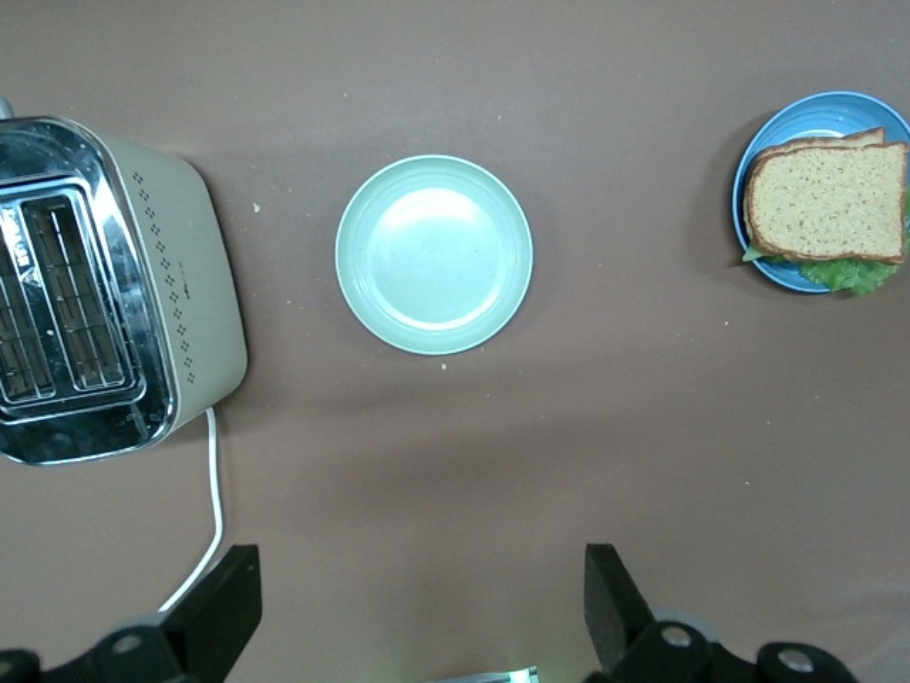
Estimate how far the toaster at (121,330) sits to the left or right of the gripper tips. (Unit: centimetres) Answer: Left by 23.6 centimetres.
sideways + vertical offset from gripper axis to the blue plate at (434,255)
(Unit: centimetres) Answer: Left by 1.6 centimetres and up by 12.1 centimetres.
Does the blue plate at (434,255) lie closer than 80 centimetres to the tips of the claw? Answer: Yes.
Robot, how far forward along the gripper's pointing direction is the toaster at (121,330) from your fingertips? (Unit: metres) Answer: Approx. 0.239 metres.
